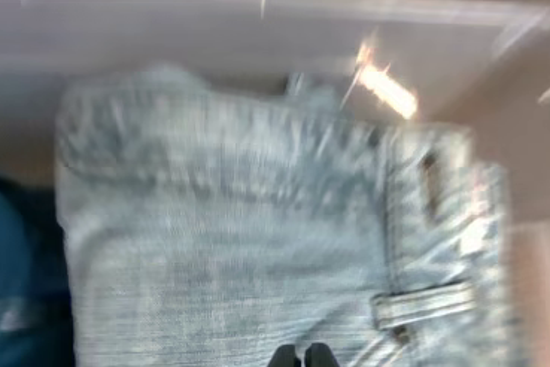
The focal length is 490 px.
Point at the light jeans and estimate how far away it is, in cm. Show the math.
Position in the image: (279, 224)
Opposite edges: (70, 267), (503, 267)
Size in pixels = 503 - 70 = 433 px
True size ≈ 18.1 cm
Depth = focal length · true size / size in pixels = 490 · 18.1 / 433 = 20.5 cm
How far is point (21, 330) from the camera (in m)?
0.196
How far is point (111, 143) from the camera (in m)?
0.179
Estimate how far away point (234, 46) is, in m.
0.228
